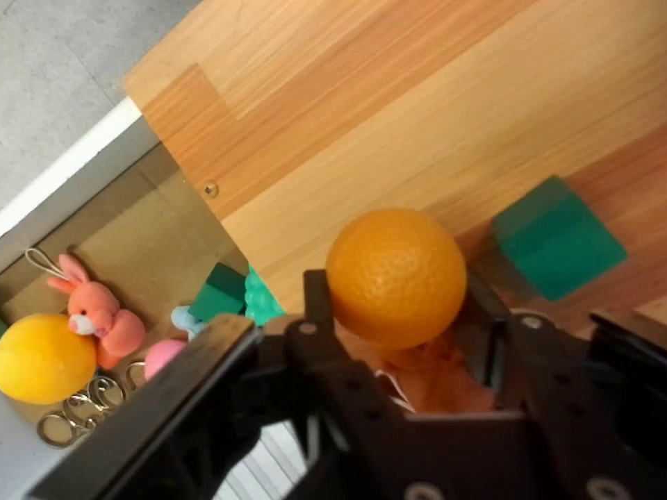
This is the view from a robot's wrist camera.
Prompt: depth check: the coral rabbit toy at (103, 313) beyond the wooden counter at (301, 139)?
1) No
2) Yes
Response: 2

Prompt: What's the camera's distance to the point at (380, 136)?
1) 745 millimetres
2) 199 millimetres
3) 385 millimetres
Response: 2

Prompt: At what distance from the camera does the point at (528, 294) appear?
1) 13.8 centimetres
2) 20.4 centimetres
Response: 2

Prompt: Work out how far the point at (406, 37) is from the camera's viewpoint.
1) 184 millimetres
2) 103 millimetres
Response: 1

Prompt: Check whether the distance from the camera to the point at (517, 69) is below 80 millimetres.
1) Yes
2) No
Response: 2

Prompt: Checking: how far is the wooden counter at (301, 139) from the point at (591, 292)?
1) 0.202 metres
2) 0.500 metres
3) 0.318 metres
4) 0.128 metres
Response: 4

